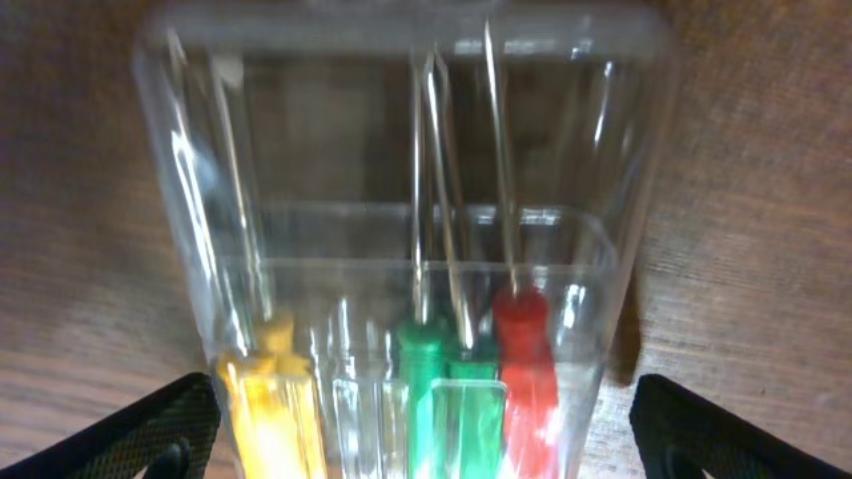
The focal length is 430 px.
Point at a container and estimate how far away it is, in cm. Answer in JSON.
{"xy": [312, 57], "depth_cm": 7.4}
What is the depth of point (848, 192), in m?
0.082
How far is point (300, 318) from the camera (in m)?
0.089
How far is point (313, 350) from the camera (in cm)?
8.8
